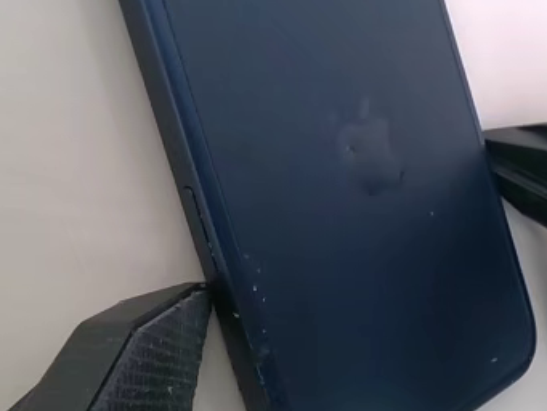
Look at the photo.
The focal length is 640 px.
Operator: Range to point <397, 100> (cm)?
Robot: 12.7 centimetres.
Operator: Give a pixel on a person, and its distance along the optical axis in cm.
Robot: No person in view, so I can't say.
Operator: Give the pixel coordinates of the phone.
Robot: <323, 167>
